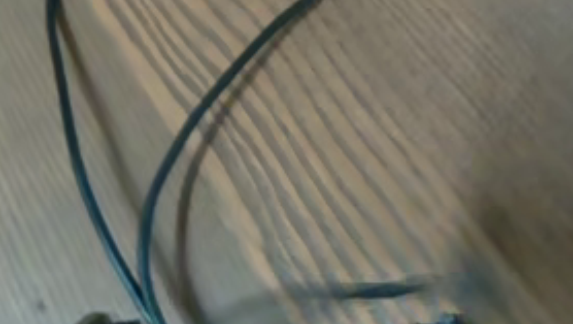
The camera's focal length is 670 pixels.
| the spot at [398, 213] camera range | 26.9 centimeters. |
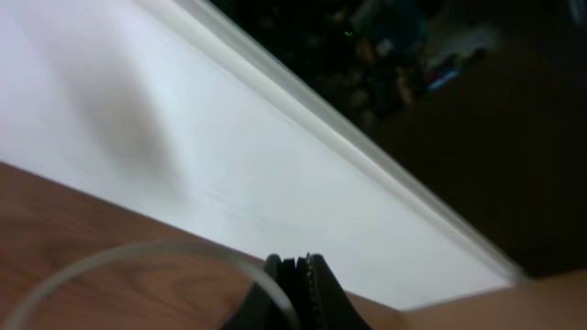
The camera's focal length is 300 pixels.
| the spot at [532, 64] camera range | 107.9 centimeters. |
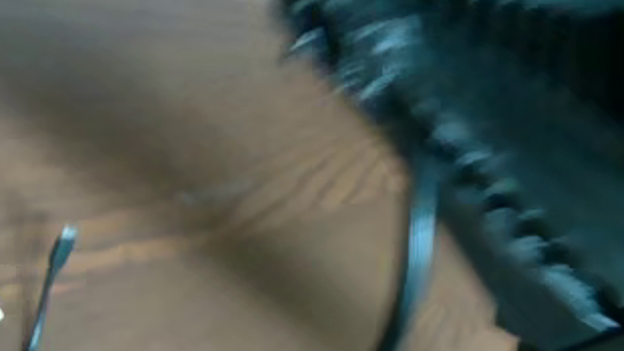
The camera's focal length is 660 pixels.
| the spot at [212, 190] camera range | 55.7 centimeters. |
